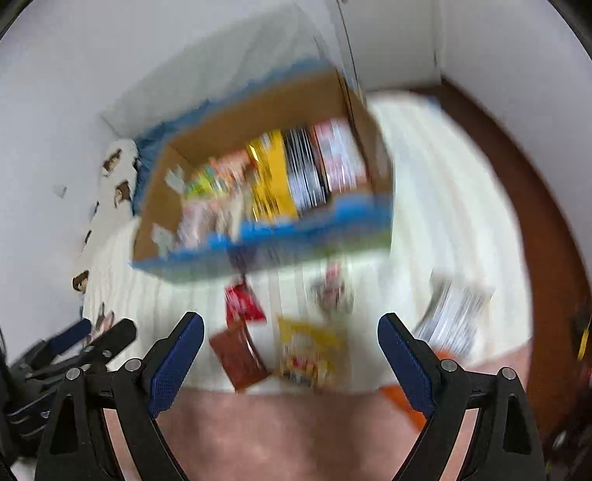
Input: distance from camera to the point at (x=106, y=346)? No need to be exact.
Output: About 6 in.
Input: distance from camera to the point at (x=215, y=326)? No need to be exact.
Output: About 13 in.
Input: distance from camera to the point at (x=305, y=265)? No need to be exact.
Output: About 12 in.
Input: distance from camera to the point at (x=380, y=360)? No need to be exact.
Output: About 9 in.
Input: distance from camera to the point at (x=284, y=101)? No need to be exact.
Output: About 13 in.
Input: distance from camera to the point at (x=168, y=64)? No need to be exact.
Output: About 41 in.
